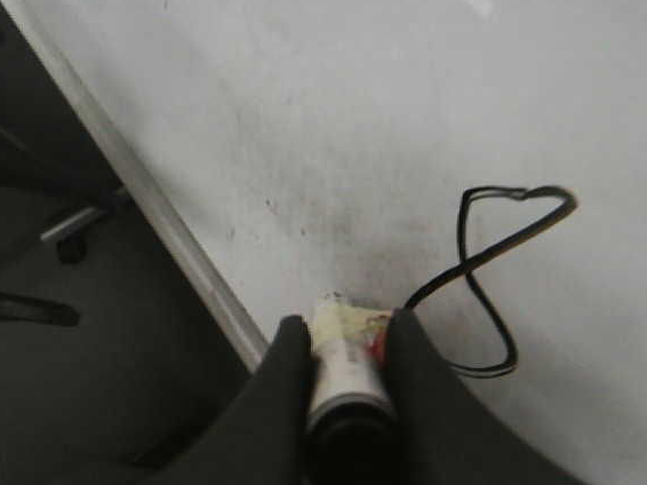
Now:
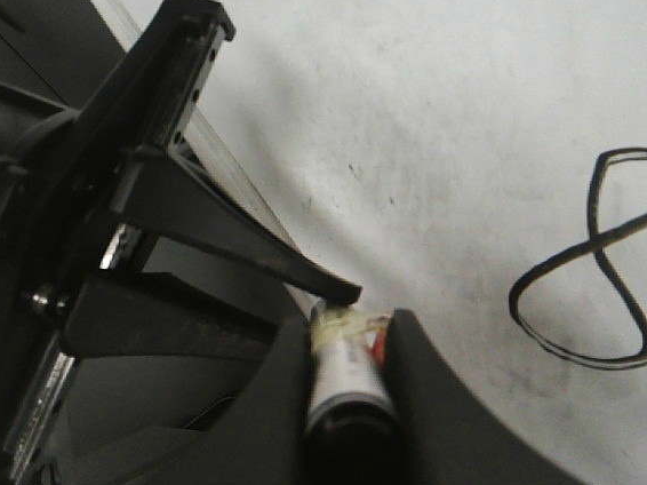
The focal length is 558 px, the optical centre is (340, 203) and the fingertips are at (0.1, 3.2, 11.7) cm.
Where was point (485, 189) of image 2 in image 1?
[378, 221]
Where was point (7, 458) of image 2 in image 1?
out of view
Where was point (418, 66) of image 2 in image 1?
[321, 116]
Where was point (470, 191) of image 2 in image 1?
[366, 223]
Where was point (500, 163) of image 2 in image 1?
[389, 198]
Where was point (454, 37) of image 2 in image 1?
[349, 92]
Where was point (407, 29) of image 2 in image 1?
[311, 84]
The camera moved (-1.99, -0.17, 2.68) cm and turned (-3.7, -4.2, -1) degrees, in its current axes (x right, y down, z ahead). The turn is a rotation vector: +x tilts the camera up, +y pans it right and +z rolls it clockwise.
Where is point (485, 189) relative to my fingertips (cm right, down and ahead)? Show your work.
Match in image 1: (378, 221)
Lens distortion: small
Without the rotation = (378, 221) rotated by (3.7, 4.2, 1) degrees = (419, 186)
Disparity in x = 419 − 485 = -66 px
Pixels from centre = 419 − 340 = 79 px
Depth = (focal length × move right − pixels from centre × move ahead) ÷ disparity = (558 × (-1.99) − 79 × 2.68) ÷ (-66) = (-1110.42 − 211.72) ÷ (-66) = -1322.14 ÷ (-66) = 20.0 cm
Right of the camera = (x − centre x) × depth ÷ focal length = (485 − 340) × 20.0 ÷ 558 = 5.2 cm
Down from the camera = (y − centre y) × depth ÷ focal length = (189 − 203) × 20.0 ÷ 558 = -0.5 cm
From the fingertips = (right, down, depth) − fingertips = (5.2, -0.5, 20.0) − (0.1, 3.2, 11.7) = (5.1, -3.7, 8.3) cm
Is that point where the fingertips would close? no
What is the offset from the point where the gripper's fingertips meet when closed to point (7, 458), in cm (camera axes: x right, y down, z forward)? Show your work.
Match in image 1: out of view, so can't triangulate
Depth ≈ 15.9 cm
Right of the camera = (x − centre x) × depth ÷ focal length = (7 − 340) × 15.9 ÷ 558 = -9.5 cm
Down from the camera = (y − centre y) × depth ÷ focal length = (458 − 203) × 15.9 ÷ 558 = 7.3 cm
From the fingertips = (right, down, depth) − fingertips = (-9.5, 7.3, 15.9) − (0.1, 3.2, 11.7) = (-9.6, 4.1, 4.2) cm
Is that point where the fingertips would close? no
